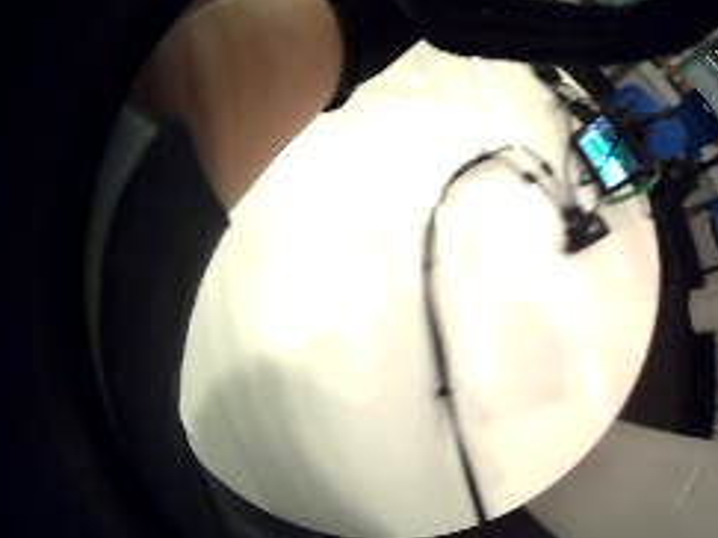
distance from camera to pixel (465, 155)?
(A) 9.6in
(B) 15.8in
(A)
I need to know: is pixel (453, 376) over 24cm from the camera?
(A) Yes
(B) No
(B)
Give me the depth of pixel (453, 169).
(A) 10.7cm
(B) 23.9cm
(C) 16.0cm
(B)
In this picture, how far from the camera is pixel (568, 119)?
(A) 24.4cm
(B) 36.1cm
(A)
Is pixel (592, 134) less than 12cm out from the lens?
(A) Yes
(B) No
(B)
